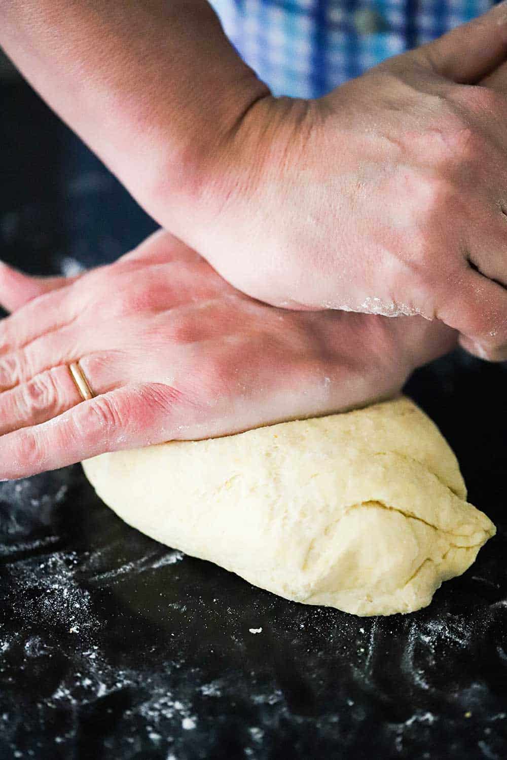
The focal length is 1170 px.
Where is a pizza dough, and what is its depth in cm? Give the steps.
Position in the image: (312, 507)
Endpoints: (89, 480), (494, 528)
Span in pixels = sqrt((494 - 89)**2 + (528 - 480)**2) = 408 px
Physical span ~ 17.0 cm
Depth = focal length * physical span / span in pixels = 1170 * 17.0 / 408 = 48.8 cm
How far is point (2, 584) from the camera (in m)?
0.50
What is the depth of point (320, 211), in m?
0.48
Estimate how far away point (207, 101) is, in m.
0.50
